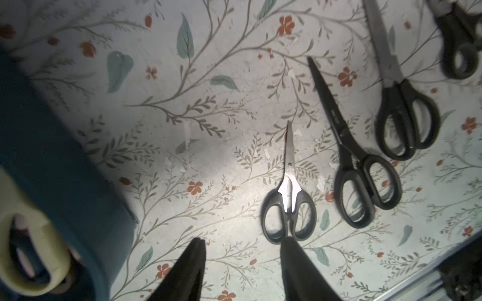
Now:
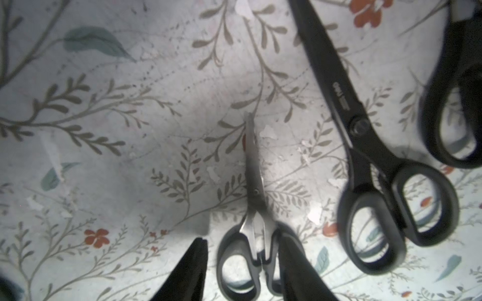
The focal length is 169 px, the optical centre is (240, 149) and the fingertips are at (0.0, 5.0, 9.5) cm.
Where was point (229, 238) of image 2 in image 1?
[271, 195]
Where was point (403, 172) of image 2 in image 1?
[369, 159]
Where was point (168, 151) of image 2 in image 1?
[246, 138]
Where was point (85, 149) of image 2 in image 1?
[204, 132]
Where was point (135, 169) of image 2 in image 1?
[227, 146]
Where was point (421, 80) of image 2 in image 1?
[374, 113]
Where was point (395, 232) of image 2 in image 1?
[368, 199]
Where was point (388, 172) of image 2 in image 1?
[361, 159]
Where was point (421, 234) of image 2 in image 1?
[383, 203]
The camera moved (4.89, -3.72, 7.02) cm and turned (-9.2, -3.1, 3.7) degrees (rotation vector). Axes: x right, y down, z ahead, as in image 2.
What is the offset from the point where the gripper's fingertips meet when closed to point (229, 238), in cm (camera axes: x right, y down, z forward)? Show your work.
Same point in image 1: (271, 195)
Lens distortion: small
Without the rotation = (271, 195) rotated by (9.2, 3.1, -3.7) degrees = (282, 165)
Parallax in y = 165 - 238 = -73 px
Pixels from centre = 165 - 149 = 16 px
Depth = (focal length · move down - pixels from centre · move ahead) / parallax = (169 · (-3.72) - 16 · 7.02) / (-73) = (-628.68 - 112.32) / (-73) = -741 / (-73) = 10.2 cm
Right of the camera ≈ -0.7 cm
Down from the camera ≈ 5.0 cm
Offset = (right, down, depth) - fingertips = (-0.7, 5.0, 10.2) - (0.0, 5.0, 9.5) = (-0.7, 0.0, 0.7) cm
Would closing now pinch that exact spot? maybe
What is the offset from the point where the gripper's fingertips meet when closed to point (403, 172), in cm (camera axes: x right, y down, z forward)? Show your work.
Same point in image 1: (369, 159)
Lens distortion: small
Without the rotation = (369, 159) rotated by (9.2, 3.1, -3.7) degrees = (385, 123)
Parallax in y = 123 - 172 = -49 px
Pixels from centre = 123 - 149 = -26 px
Depth = (focal length · move down - pixels from centre · move ahead) / parallax = (169 · (-3.72) - (-26) · 7.02) / (-49) = (-628.68 - (-182.52)) / (-49) = -446.16 / (-49) = 9.1 cm
Right of the camera = (x - centre x) · depth / focal length = (403 - 240) · 9.1 / 169 = 8.8 cm
Down from the camera = (y - centre y) · depth / focal length = (172 - 149) · 9.1 / 169 = 1.2 cm
Offset = (right, down, depth) - fingertips = (8.8, 1.2, 9.1) - (0.0, 5.0, 9.5) = (8.8, -3.8, -0.4) cm
Would closing now pinch that exact spot? no
